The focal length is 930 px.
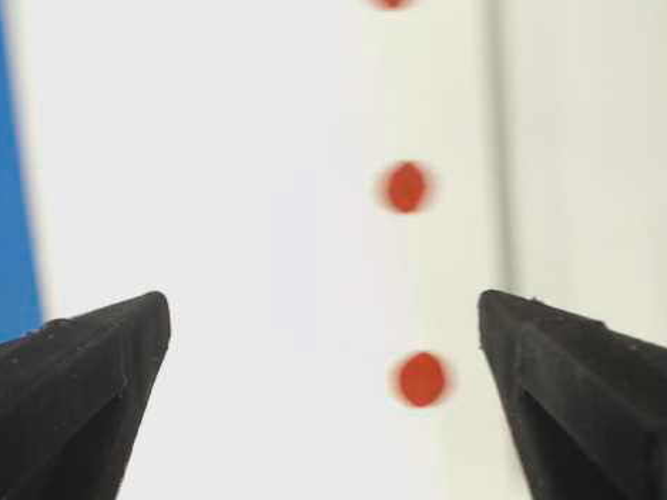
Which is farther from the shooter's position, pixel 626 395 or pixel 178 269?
pixel 178 269

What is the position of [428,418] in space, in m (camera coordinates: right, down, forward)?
(0.031, 0.056, 0.305)

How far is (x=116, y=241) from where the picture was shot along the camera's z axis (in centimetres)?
29.0

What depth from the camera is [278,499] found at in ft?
0.986

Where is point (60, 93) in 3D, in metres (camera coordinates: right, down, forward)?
(-0.084, -0.048, 0.286)

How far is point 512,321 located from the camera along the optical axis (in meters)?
0.138

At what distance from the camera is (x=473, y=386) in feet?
1.002

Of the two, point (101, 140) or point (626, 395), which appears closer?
point (626, 395)

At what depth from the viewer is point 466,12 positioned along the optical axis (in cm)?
30.3

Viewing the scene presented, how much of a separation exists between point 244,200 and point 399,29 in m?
0.074

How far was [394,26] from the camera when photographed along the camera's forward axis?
0.299 meters

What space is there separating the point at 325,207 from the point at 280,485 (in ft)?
0.301

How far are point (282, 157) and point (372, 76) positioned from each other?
1.53 inches

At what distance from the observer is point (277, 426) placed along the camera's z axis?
0.300m

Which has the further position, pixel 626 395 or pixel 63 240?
pixel 63 240

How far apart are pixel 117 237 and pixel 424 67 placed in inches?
4.40

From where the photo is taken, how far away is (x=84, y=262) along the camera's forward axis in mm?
289

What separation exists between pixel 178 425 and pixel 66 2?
136mm

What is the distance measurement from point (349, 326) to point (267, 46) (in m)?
0.094

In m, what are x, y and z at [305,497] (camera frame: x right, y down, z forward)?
(-0.009, 0.081, 0.302)

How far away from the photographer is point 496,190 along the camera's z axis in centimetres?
30.3
